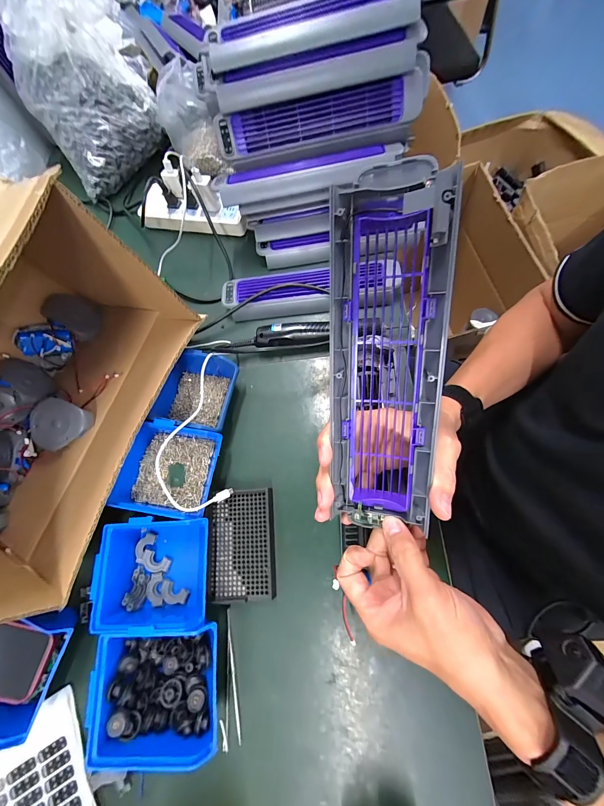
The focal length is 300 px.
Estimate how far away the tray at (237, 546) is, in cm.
39.8
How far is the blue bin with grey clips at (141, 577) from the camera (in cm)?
38.6
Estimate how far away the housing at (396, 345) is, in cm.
23.6
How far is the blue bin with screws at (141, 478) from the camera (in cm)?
41.4
